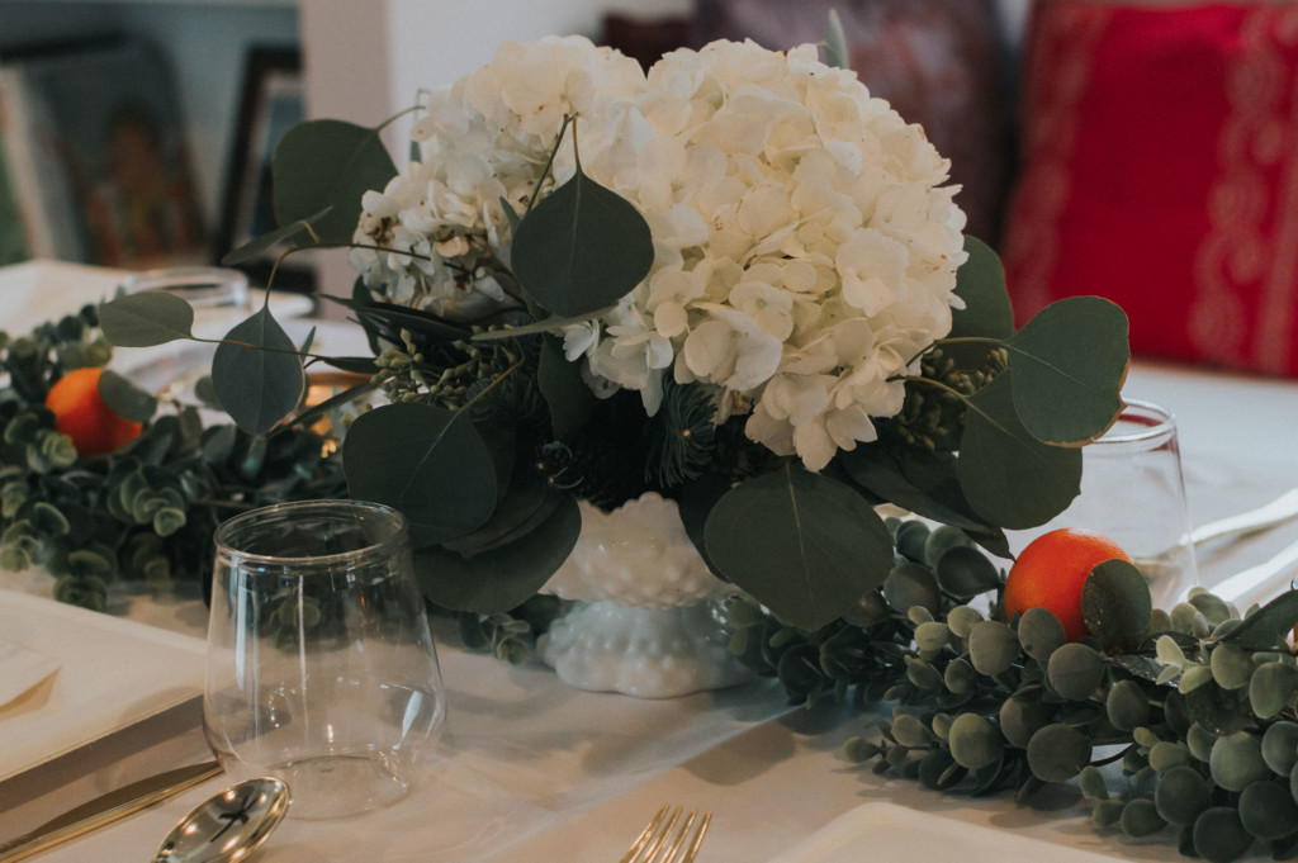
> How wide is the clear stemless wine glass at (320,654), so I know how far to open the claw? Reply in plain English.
Looks like 7.7 cm.
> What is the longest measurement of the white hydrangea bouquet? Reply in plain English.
around 37.0 cm
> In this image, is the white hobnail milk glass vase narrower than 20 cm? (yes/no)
yes
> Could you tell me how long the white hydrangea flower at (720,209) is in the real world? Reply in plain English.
It's about 20.2 cm long.
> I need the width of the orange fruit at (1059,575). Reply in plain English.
About 4.8 cm across.
